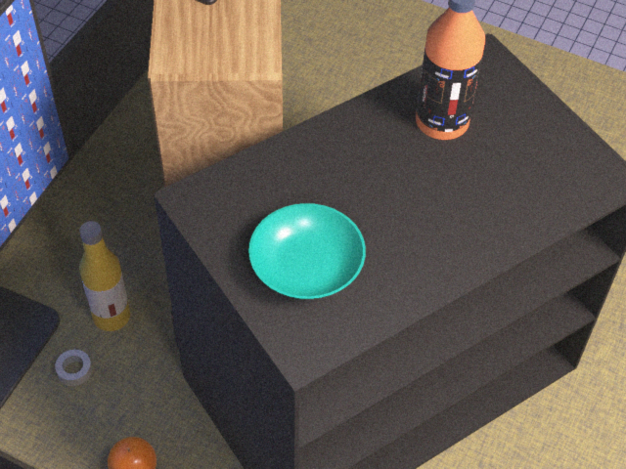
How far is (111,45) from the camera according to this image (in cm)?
193.6

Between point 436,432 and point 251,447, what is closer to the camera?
point 251,447

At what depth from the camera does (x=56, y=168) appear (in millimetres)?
1739

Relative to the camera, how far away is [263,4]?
4.814ft

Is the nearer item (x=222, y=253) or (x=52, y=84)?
(x=222, y=253)

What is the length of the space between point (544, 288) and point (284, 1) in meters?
0.995

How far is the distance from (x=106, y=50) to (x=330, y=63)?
432mm

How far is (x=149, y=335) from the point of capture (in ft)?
5.763

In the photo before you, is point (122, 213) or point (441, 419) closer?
point (441, 419)

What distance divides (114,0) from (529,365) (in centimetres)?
92.2

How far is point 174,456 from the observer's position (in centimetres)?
163.6

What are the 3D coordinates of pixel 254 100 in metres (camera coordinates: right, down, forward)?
(-0.074, -0.171, 1.415)

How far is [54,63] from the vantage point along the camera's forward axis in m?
1.813

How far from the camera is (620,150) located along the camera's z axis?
1997 millimetres

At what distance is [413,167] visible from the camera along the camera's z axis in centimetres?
137.9

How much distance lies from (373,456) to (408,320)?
45.0 cm

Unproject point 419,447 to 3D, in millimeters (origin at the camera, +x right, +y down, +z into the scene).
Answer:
(157, 315, 1644)

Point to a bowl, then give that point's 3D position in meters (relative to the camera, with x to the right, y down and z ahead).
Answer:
(307, 251), at (-0.006, 0.020, 1.297)
